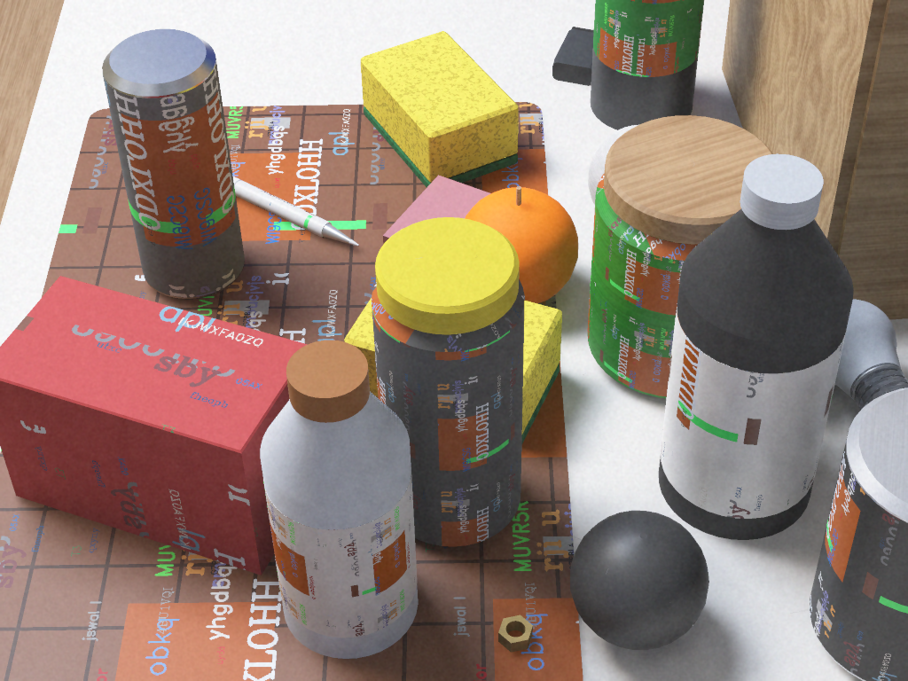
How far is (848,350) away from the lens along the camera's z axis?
29.40 inches

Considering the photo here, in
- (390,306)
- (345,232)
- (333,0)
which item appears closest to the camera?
(390,306)

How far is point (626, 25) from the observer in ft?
2.870

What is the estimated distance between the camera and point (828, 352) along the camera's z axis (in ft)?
2.102

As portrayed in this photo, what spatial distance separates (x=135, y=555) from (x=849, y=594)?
0.306m

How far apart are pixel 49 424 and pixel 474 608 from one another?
197 mm

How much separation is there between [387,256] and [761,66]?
1.093 ft

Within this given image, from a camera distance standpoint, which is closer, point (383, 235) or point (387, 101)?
point (383, 235)

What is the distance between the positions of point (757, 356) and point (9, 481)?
1.138ft

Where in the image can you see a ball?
[639, 580]

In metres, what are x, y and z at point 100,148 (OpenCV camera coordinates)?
(-0.202, -0.110, 0.918)

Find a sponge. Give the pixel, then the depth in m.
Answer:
(440, 109), 0.872 m

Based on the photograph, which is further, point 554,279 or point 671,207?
point 554,279

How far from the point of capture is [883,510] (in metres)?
0.587

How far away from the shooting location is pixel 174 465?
26.25 inches

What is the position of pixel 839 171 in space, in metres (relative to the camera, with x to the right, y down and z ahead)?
(0.179, -0.078, 0.744)

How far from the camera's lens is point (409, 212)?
0.843 meters

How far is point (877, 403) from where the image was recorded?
618 mm

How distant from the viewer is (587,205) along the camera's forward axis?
87.7 centimetres
